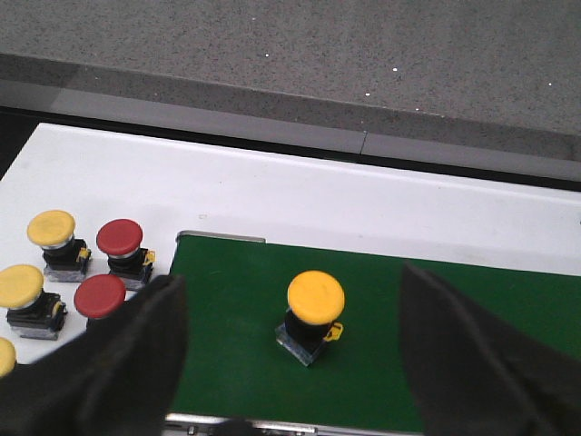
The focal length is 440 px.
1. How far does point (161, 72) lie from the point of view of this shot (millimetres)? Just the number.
507
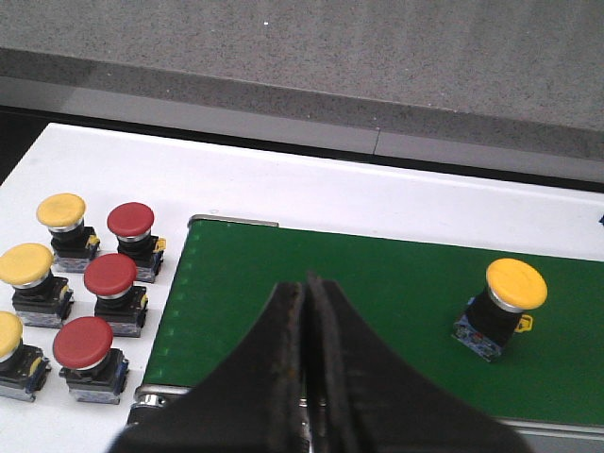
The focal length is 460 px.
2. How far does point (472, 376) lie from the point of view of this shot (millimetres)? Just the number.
333
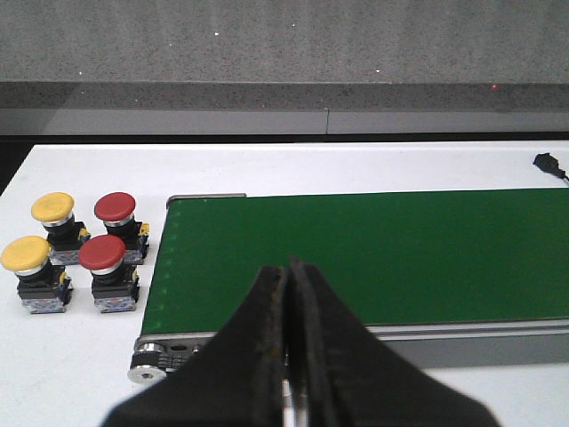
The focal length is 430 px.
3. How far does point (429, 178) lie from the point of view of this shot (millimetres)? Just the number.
571
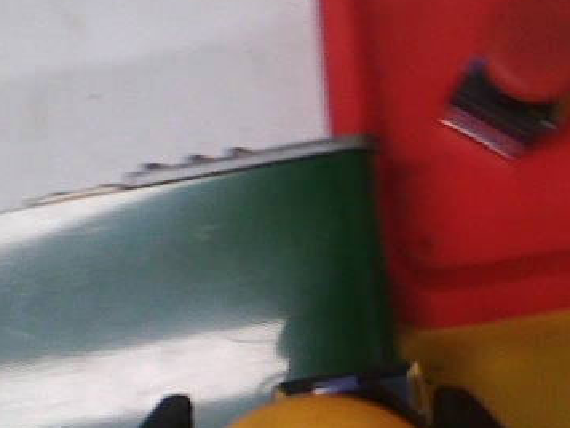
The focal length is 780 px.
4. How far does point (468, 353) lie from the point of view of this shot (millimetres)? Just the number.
303
